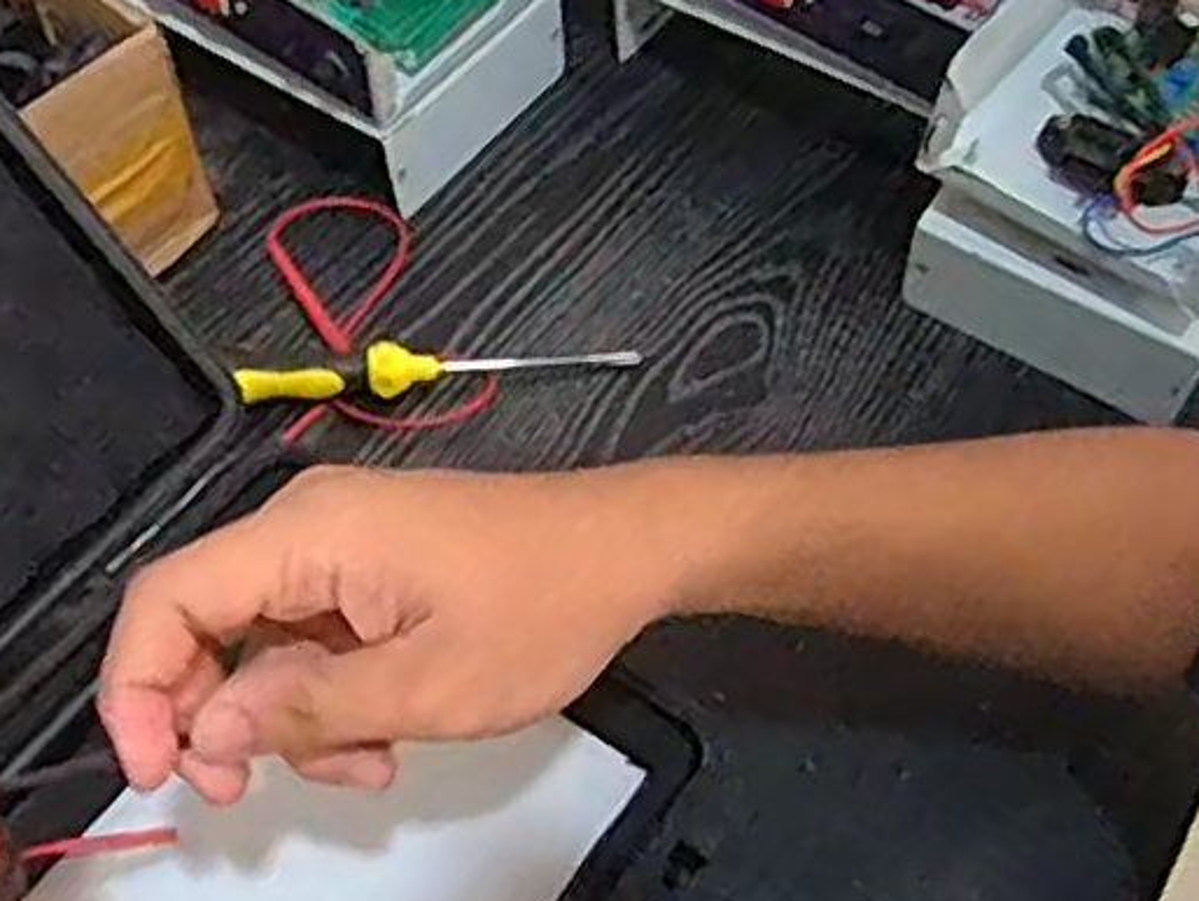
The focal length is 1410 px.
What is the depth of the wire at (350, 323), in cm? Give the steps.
Edges: (381, 200), (381, 430)
True span ~ 11.3 cm
Span in the image = 430 - 200 = 230 px
Distance = focal length * true span / span in the image = 1410 * 11.3 / 230 = 69.3 cm
